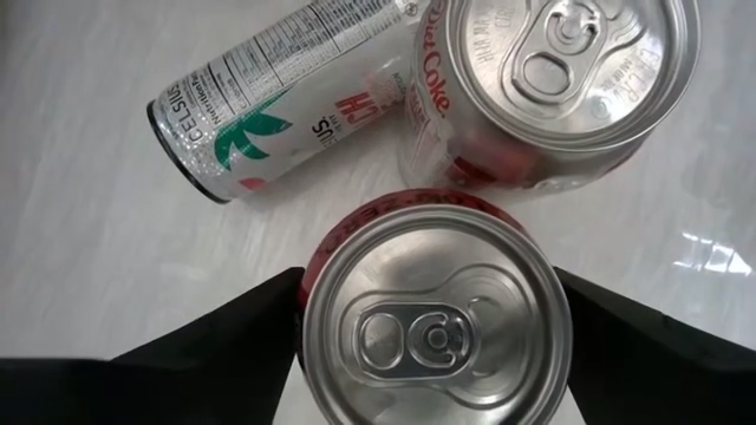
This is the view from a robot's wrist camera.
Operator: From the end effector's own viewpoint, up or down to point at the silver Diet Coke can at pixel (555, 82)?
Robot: Up
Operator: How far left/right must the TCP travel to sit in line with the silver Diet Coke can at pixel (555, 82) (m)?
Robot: 0.027 m to the right
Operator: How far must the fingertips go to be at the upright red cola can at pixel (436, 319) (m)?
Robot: 0.030 m
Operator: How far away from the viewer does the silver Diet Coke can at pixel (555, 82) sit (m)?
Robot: 0.081 m
